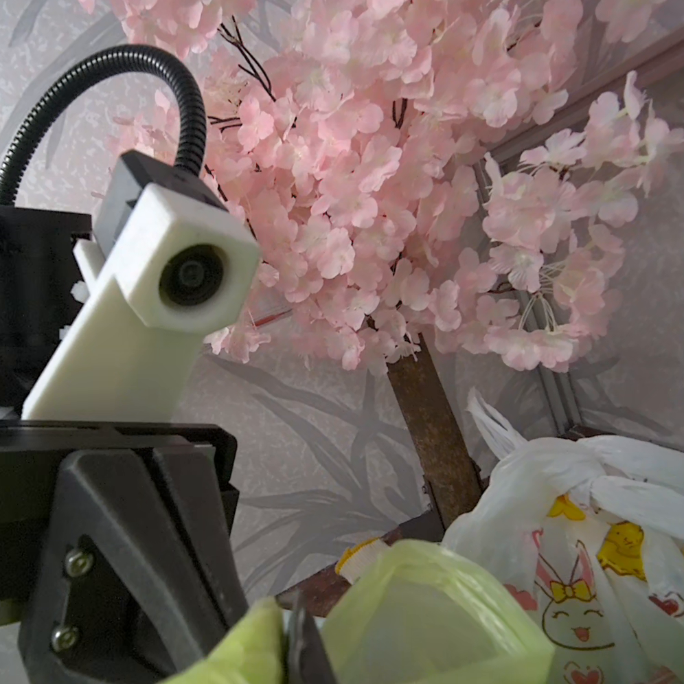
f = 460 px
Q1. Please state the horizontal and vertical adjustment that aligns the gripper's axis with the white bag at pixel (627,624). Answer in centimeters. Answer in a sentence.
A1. You'd move 22.2cm to the right and 18.2cm down.

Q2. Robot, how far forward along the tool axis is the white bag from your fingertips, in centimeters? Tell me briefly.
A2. 13.3cm.

